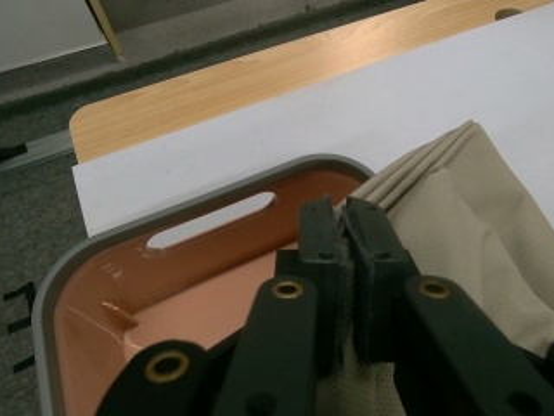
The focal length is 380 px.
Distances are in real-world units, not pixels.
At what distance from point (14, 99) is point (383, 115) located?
1289mm

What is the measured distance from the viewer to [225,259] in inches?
10.77

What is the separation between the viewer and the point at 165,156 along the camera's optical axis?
13.57 inches

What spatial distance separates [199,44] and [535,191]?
1.278 metres

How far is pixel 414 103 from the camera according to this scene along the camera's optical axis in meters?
0.370

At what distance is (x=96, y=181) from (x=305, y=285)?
1.012 feet

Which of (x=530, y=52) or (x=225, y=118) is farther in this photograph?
(x=530, y=52)

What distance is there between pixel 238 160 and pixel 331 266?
0.271 metres

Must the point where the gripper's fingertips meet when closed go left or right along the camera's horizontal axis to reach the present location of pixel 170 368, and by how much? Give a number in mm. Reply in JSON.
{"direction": "left", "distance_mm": 33}

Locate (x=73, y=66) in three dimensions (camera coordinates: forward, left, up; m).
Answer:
(1.273, 0.670, 0.466)

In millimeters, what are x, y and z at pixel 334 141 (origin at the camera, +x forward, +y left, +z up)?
(349, -54, 62)

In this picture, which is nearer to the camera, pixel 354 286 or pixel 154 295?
pixel 354 286

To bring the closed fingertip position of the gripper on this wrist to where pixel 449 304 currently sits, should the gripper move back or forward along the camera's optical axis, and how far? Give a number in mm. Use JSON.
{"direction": "back", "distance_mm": 47}

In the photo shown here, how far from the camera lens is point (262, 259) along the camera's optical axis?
0.287 meters

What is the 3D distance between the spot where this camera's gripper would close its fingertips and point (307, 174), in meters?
0.126

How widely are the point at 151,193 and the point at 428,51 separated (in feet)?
1.085

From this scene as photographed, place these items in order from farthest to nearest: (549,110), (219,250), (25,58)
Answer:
(25,58)
(549,110)
(219,250)

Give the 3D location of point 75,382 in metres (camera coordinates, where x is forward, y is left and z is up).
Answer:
(0.186, 0.097, -0.084)

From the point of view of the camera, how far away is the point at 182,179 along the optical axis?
0.331 m

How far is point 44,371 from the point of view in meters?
0.172

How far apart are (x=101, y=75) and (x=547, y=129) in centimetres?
131.6

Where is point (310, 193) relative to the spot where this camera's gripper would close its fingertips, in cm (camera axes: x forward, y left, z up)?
(13.8, -0.7, 1.7)

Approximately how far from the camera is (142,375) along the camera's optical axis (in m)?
0.056

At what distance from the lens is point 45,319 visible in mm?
186

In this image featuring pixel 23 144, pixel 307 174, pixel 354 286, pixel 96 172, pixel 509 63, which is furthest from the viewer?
pixel 23 144

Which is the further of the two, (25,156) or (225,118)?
(25,156)

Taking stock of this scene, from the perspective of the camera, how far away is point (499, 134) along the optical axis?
34.7cm
